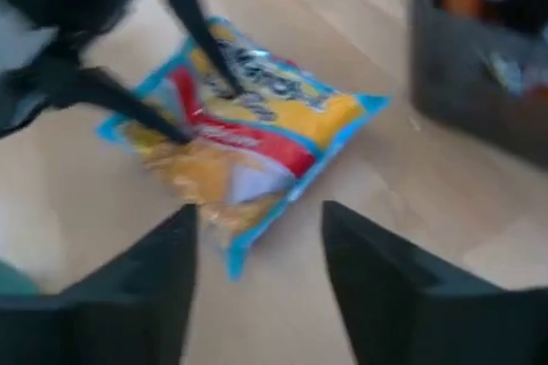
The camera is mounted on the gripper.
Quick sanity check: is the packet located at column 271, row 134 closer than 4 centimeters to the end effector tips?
nope

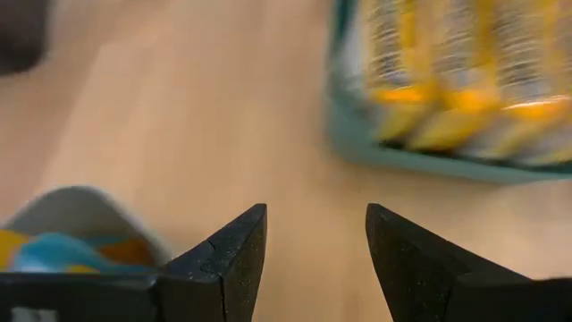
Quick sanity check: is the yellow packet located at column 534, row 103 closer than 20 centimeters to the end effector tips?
yep

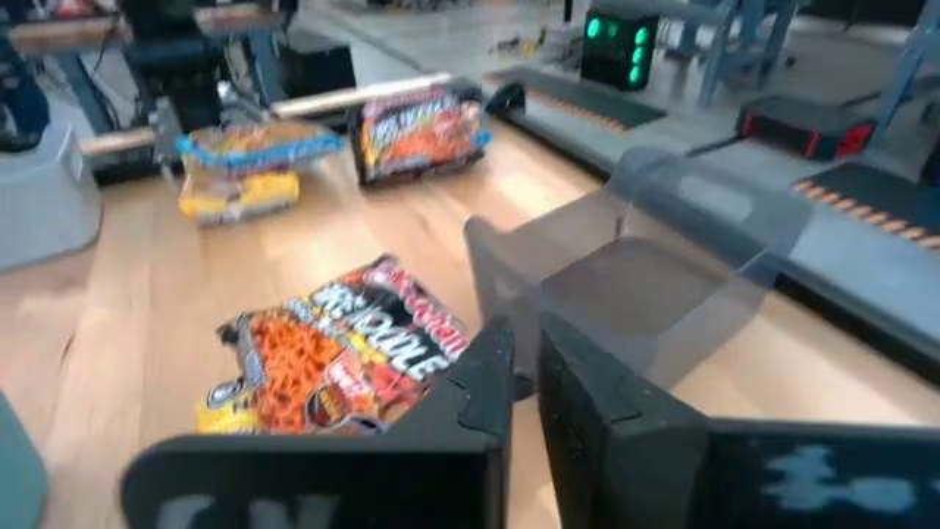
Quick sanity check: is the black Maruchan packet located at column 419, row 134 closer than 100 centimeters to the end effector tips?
yep

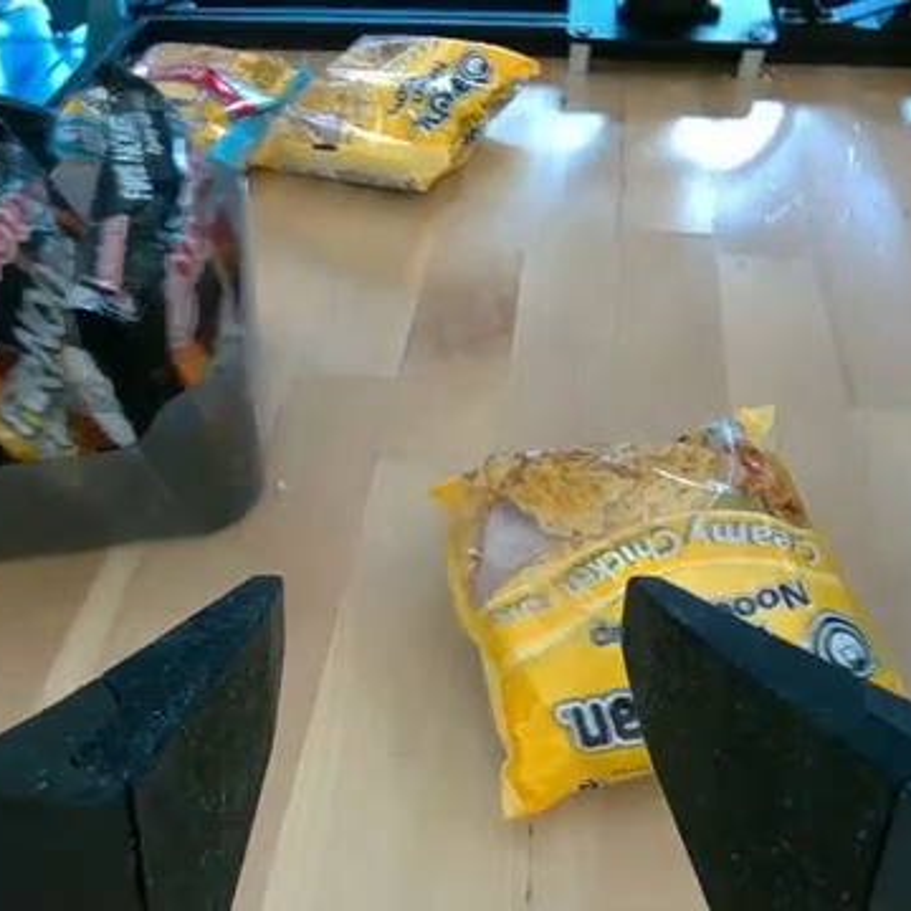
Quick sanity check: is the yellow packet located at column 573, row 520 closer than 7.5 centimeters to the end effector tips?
nope

